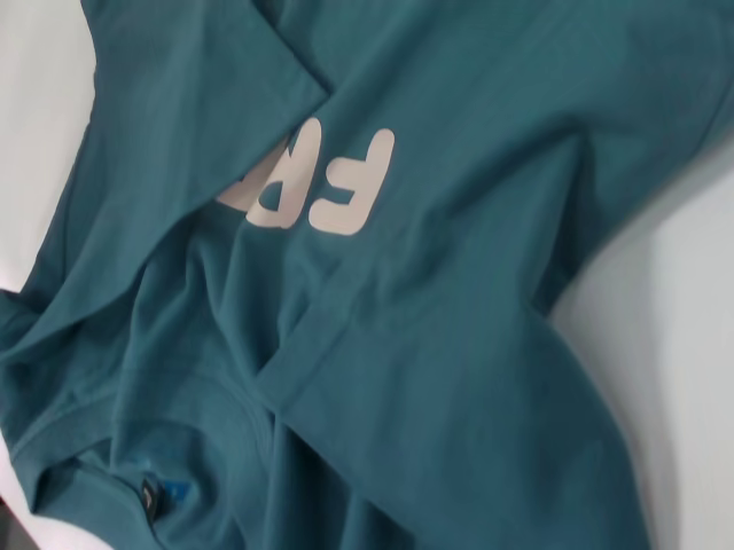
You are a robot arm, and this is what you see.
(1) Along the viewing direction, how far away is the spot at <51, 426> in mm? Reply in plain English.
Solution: I'd estimate 370 mm.
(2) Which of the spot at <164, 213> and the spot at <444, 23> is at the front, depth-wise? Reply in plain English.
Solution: I'd say the spot at <444, 23>.
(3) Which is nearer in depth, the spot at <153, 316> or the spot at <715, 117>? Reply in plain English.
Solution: The spot at <715, 117> is the nearer one.
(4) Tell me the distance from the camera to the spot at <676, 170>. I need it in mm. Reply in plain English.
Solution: I'd say 209 mm.
